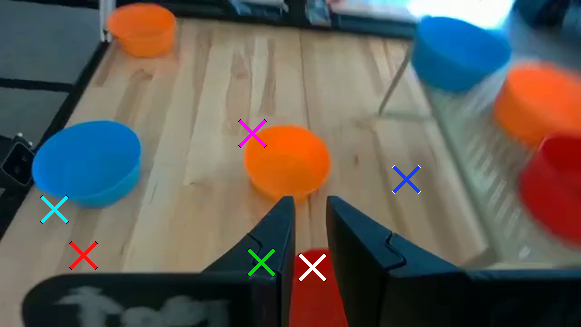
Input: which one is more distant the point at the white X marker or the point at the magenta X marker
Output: the point at the magenta X marker
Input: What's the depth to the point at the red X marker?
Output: about 34 centimetres
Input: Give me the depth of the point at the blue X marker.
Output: about 47 centimetres
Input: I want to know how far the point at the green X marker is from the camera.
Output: about 6 centimetres
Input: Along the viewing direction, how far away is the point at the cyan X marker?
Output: about 36 centimetres
